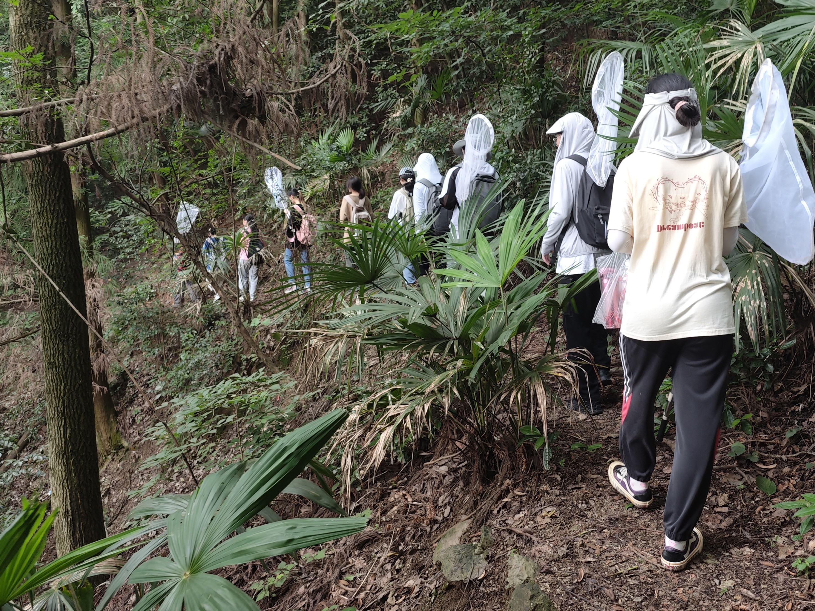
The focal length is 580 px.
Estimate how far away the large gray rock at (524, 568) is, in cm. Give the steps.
Edges: (515, 552), (515, 587)
True size ~ 15.9 cm
Apparent size = 587 - 552 = 35 px
Distance from the camera = focal length * true size / apparent size = 580 * 15.9 / 35 = 263.5 cm
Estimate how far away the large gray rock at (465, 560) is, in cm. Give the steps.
Edges: (439, 561), (486, 562)
True size ~ 23.4 cm
Apparent size = sqrt((486 - 439)**2 + (562 - 561)**2) = 47 px
Distance from the camera = focal length * true size / apparent size = 580 * 23.4 / 47 = 288.8 cm
